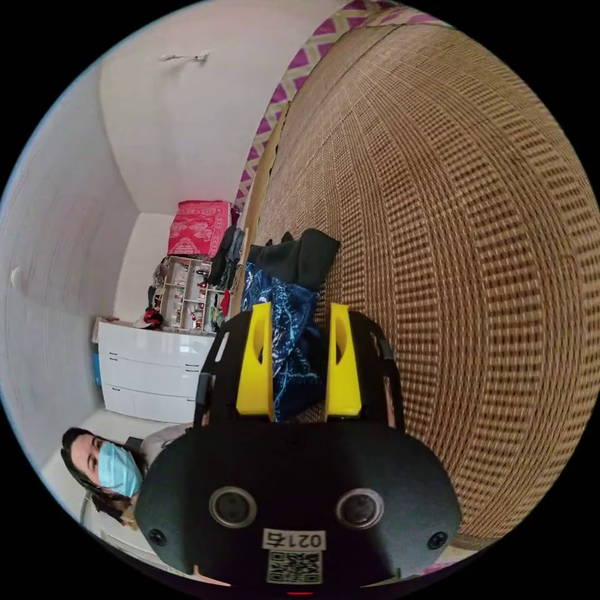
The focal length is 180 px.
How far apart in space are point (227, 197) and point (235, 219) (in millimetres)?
472

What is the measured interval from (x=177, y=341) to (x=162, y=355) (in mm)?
354

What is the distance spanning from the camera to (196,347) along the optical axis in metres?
2.548

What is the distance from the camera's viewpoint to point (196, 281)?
3.061 meters

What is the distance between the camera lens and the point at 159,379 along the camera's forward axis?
2194mm

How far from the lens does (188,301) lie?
2.929 m

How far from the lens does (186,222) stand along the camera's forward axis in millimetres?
2667

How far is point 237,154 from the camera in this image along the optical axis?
1767 mm

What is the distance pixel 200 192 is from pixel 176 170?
0.644 metres

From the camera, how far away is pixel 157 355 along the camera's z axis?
7.256 feet

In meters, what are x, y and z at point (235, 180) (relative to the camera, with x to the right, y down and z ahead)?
(-1.065, -2.020, 2.277)

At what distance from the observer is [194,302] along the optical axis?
2969mm

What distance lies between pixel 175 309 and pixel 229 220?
1.958 meters

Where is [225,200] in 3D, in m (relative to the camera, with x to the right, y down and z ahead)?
(-1.430, -1.980, 2.767)

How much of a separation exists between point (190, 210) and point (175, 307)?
186.4cm

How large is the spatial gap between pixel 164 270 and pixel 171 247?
0.468 m

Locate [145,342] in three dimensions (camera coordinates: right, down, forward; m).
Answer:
(-2.499, 0.535, 2.125)

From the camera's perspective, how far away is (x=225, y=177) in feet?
7.221
